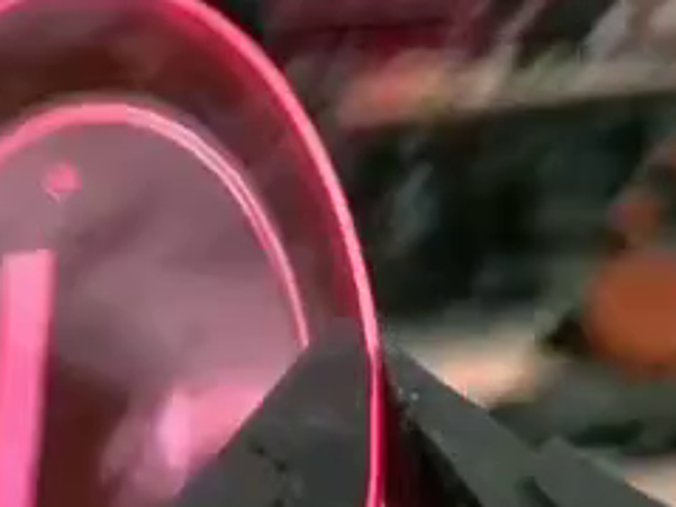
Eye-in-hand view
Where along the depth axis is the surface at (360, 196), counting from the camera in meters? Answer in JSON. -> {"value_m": 2.82}
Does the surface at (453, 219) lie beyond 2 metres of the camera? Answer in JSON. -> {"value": true}
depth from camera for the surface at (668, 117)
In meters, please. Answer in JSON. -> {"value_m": 3.41}
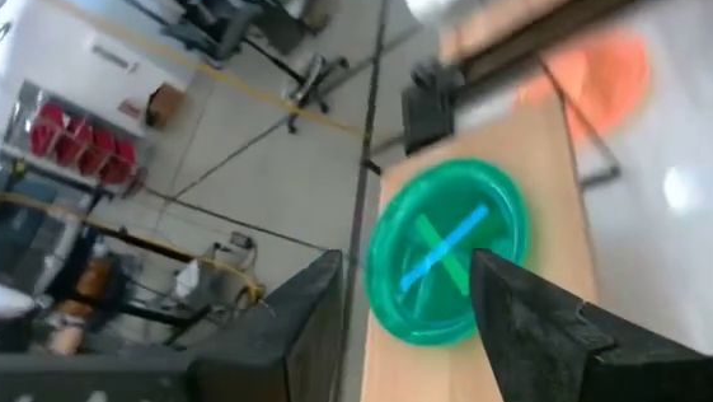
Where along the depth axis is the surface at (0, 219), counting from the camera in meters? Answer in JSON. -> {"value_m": 1.83}
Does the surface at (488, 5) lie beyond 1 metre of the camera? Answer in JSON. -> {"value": false}
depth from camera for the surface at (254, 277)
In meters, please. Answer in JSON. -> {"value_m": 2.44}
